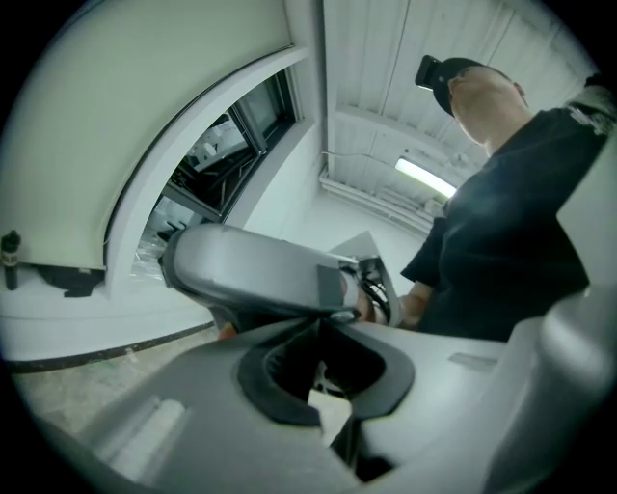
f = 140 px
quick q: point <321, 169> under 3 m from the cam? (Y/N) Y
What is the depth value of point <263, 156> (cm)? Roughly 122.0 cm
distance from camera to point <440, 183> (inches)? Roughly 47.9 in
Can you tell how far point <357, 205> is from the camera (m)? Roughly 2.455 m
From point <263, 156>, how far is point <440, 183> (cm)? Roughly 187.1 cm
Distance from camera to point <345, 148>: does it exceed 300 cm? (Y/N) N
